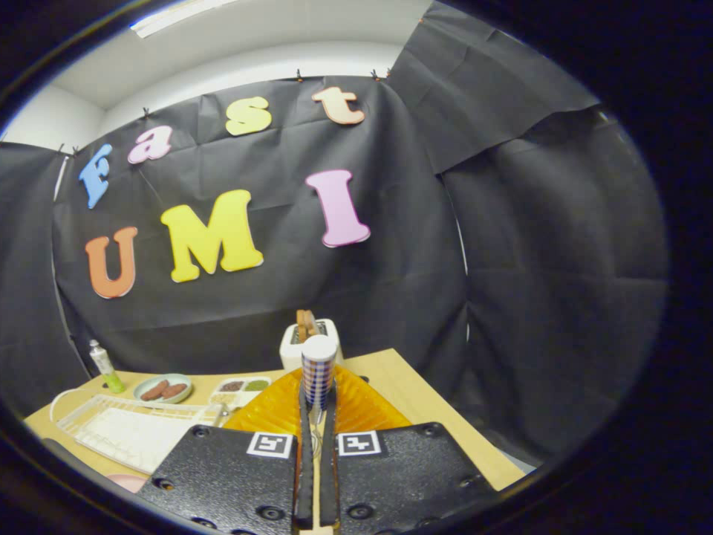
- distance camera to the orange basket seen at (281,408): 86 millimeters
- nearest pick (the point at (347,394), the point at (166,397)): The point at (347,394)
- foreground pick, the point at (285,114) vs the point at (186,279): The point at (186,279)
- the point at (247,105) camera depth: 728 millimeters
